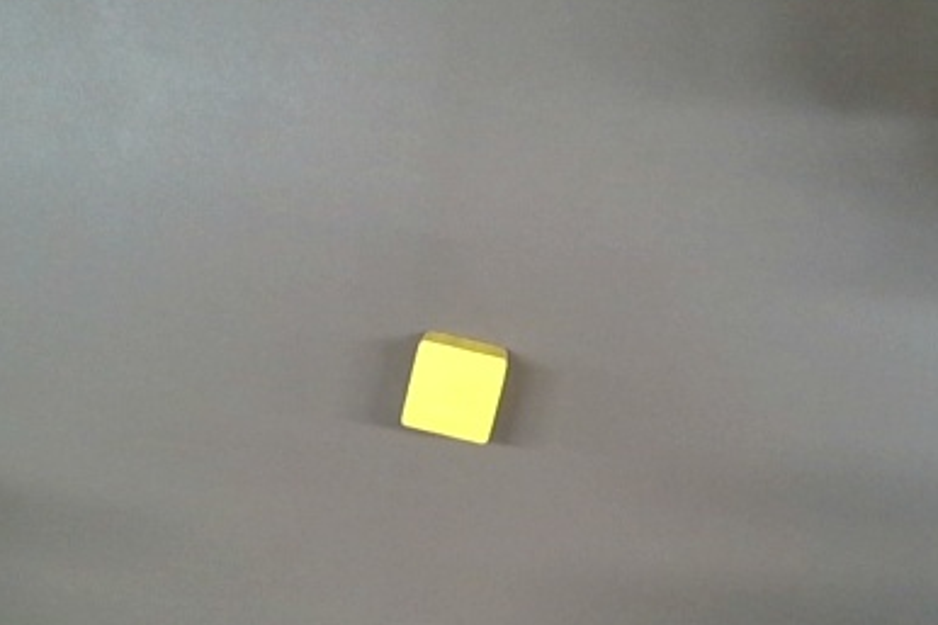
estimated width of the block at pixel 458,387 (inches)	2.0
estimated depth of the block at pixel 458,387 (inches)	20.4
